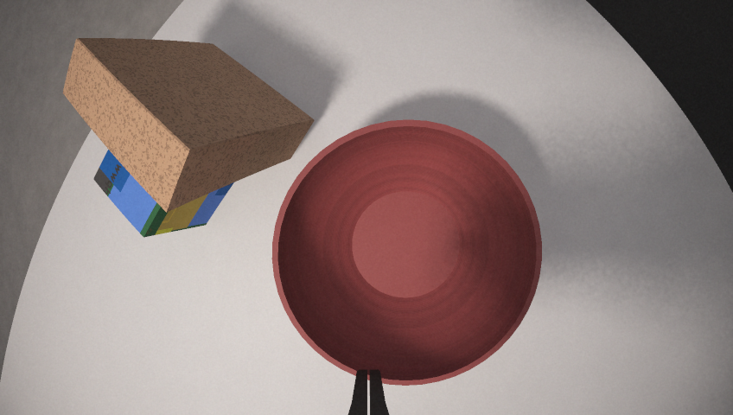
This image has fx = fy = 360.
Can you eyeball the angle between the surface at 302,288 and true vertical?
about 23 deg
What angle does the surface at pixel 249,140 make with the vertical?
about 0 deg
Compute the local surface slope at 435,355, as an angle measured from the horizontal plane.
about 67 deg
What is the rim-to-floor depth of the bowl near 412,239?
about 4.0 cm
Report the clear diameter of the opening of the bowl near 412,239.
about 10.4 cm
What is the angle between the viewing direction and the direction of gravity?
about 6 deg
